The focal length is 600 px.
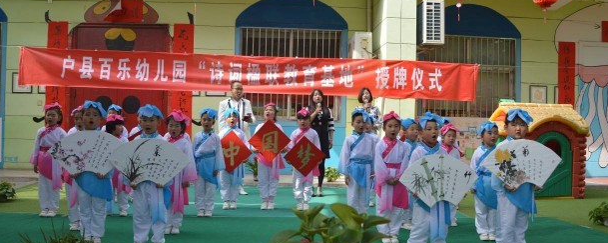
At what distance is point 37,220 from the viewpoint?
641cm

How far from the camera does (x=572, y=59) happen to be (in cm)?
1221

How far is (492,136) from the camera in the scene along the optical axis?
20.4 ft

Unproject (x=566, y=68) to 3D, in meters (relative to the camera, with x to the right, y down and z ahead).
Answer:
(5.31, -1.07, 12.20)

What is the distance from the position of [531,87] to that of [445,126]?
6.00 metres

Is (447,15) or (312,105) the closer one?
(312,105)

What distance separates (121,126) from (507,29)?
8248 millimetres

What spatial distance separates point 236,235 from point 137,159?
1.29m

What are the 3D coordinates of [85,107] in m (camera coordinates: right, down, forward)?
(-2.05, -0.13, 5.64)

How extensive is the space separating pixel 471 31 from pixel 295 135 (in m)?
5.69

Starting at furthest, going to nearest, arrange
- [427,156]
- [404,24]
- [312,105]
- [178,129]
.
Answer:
[404,24] > [312,105] > [178,129] > [427,156]

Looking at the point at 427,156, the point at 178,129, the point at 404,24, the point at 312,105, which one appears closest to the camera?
the point at 427,156

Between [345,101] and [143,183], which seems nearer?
[143,183]

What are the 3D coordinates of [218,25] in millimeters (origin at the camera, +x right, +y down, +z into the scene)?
(-1634, -1824, 11450)

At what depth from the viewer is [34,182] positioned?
10053mm

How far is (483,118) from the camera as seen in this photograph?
12060mm

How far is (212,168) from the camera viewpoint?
7.05 metres

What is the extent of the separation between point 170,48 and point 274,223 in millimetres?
5791

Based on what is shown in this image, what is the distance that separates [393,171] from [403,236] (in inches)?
30.6

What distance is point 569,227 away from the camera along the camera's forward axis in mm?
6502

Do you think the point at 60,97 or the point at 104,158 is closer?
the point at 104,158

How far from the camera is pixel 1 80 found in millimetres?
11279

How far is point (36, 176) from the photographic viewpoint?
1023cm
